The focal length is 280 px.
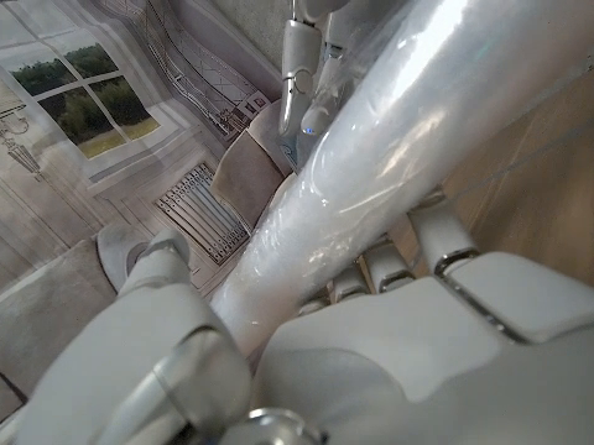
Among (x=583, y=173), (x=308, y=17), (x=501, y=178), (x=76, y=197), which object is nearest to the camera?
(x=308, y=17)

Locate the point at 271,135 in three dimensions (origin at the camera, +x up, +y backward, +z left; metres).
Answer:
(0.204, -0.708, 0.063)

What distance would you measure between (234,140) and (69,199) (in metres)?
0.35

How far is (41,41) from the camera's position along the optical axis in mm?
562

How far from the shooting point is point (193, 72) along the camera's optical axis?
74.0 cm

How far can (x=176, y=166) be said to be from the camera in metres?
0.61

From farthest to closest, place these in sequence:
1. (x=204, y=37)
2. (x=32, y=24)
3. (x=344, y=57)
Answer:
(x=204, y=37) → (x=32, y=24) → (x=344, y=57)

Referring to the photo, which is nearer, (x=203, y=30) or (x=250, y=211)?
(x=250, y=211)

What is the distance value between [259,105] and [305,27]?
1.988ft

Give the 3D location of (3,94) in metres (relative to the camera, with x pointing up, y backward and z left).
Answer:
(0.202, -0.492, 0.504)

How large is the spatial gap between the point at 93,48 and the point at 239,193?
0.40 meters

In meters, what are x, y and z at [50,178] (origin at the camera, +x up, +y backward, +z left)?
(0.069, -0.488, 0.425)

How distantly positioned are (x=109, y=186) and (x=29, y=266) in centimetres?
17.0

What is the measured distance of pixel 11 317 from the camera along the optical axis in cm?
42.3

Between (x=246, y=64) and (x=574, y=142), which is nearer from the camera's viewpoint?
(x=574, y=142)

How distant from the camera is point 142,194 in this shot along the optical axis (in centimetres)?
56.5

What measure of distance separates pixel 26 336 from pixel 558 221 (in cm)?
67.3

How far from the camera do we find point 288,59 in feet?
0.56

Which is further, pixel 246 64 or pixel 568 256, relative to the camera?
pixel 246 64

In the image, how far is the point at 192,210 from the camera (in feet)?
1.92

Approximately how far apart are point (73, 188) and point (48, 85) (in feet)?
0.62

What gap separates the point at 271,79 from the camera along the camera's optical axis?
784mm

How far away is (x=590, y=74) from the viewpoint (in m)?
0.41
